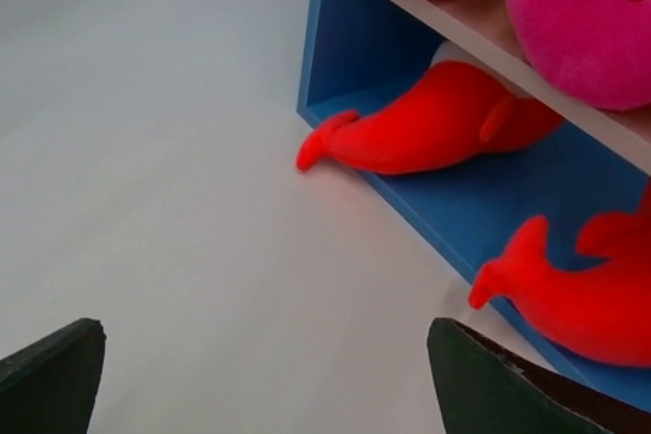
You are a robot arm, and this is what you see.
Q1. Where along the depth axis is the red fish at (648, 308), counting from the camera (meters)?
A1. 0.28 m

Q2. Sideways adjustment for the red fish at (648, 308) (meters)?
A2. right: 0.19 m

